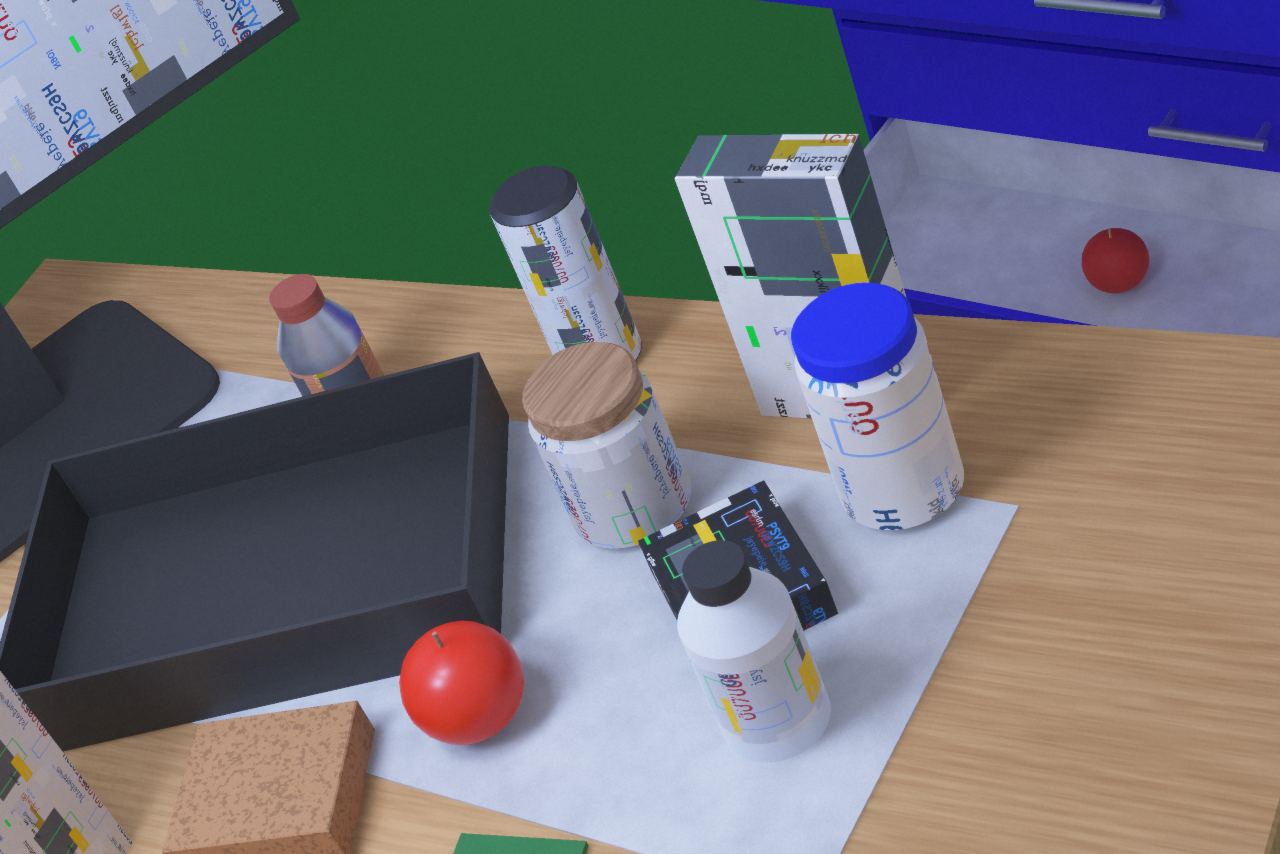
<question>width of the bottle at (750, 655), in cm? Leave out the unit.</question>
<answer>5.4</answer>
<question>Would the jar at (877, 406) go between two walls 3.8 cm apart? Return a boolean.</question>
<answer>False</answer>
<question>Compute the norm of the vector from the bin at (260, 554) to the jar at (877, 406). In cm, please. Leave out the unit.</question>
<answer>40.9</answer>
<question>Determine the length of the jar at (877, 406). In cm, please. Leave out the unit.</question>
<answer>13.3</answer>
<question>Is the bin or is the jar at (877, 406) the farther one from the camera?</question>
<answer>bin</answer>
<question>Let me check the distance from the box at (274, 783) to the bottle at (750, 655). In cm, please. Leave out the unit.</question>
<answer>27.3</answer>
